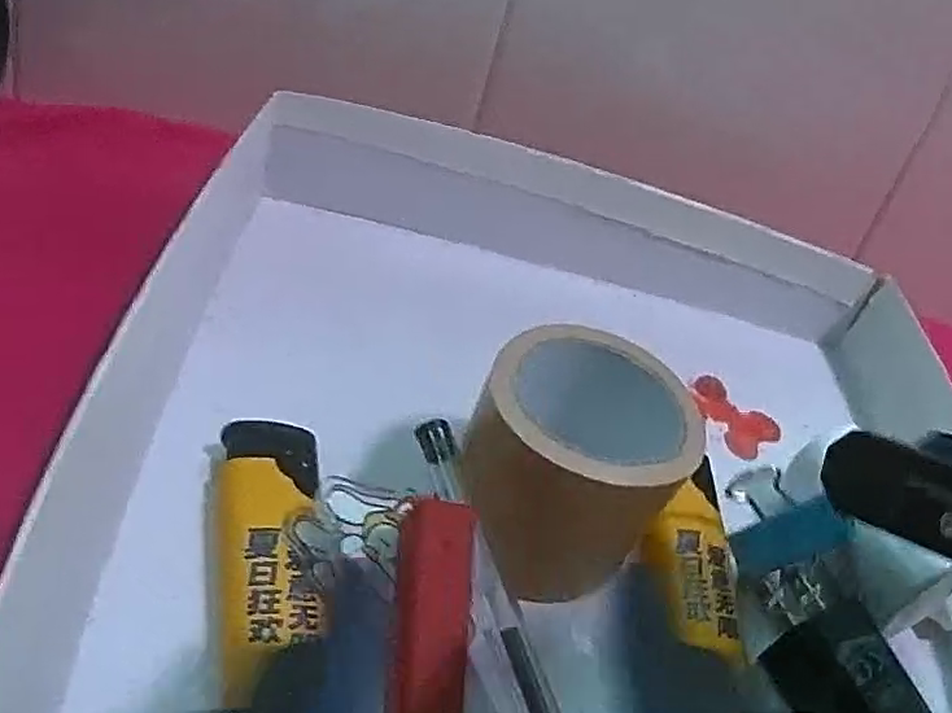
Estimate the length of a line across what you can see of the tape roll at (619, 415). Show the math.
True size: about 4.6 cm
Edge pixels: (482, 397), (647, 525)
Size in the image = sqrt((647 - 482)^2 + (525 - 397)^2) = 209 px
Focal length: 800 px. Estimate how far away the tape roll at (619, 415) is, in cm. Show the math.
Depth = focal length * true size / size in the image = 800 * 4.6 / 209 = 17.6 cm
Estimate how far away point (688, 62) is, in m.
0.29
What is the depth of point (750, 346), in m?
0.30
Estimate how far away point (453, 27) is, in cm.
27.9
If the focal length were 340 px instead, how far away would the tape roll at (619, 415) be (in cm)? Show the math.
Depth = focal length * true size / size in the image = 340 * 4.6 / 209 = 7.5 cm
